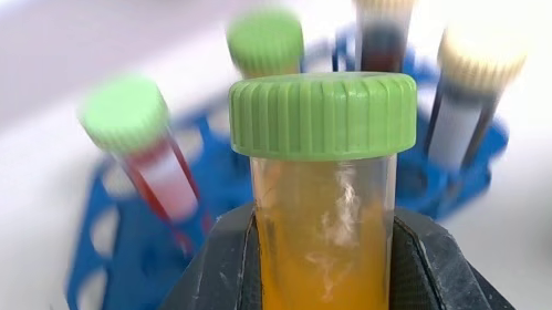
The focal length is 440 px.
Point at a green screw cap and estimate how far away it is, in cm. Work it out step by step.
Position in the image: (266, 40)
Endpoints: (229, 51), (302, 32)
Size in pixels = sqrt((302 - 229)^2 + (51 - 32)^2) = 75 px
Actual size: about 3.3 cm
Depth = focal length * actual size / size in pixels = 440 * 3.3 / 75 = 19.4 cm
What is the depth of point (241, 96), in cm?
7.7
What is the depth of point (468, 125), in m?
0.209
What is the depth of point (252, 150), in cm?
7.7
